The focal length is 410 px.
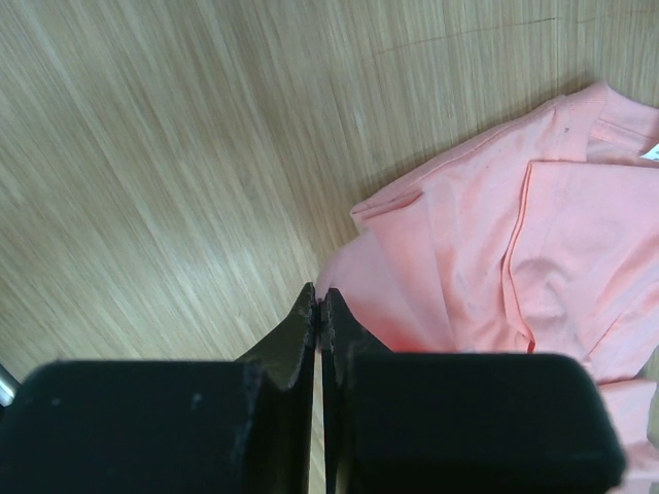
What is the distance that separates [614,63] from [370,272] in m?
0.18

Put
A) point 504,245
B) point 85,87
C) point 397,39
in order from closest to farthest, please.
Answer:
point 85,87, point 397,39, point 504,245

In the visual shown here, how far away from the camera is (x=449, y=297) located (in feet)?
0.90

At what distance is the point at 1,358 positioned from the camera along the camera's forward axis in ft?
0.67

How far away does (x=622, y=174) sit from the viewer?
10.22 inches

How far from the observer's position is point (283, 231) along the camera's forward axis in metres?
0.22

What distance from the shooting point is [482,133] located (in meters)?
0.22

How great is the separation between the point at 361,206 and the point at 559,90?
5.17 inches

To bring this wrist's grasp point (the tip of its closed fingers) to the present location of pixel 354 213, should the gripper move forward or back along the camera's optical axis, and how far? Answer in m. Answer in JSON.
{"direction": "forward", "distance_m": 0.075}

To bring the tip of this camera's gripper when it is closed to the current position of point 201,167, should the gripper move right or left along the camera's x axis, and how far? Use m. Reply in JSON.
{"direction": "left", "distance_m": 0.058}

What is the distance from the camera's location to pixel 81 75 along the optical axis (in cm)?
16.5

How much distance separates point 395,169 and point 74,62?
154 mm

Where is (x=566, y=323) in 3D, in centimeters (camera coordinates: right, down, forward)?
(17.6, 5.5, 29.8)

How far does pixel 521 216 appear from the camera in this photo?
25.1 centimetres

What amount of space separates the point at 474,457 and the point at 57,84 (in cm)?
20.0

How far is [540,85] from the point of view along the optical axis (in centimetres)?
22.3

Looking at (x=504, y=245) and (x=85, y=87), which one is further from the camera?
(x=504, y=245)

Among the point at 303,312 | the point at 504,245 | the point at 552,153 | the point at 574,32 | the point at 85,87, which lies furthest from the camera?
the point at 504,245

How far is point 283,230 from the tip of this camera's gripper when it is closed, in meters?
0.08

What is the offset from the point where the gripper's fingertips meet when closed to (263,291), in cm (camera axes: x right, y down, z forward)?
(-3.5, 0.6, 8.0)

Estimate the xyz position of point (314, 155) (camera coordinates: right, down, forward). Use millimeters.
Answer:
(-8, -47, 205)

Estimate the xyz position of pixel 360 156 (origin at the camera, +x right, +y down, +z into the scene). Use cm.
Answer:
(1.6, -4.8, 21.2)

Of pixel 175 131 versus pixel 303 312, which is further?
pixel 175 131

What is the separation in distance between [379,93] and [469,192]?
8.1cm

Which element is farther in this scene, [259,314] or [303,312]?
[259,314]

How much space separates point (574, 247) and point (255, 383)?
295mm

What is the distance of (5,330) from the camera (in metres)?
0.20
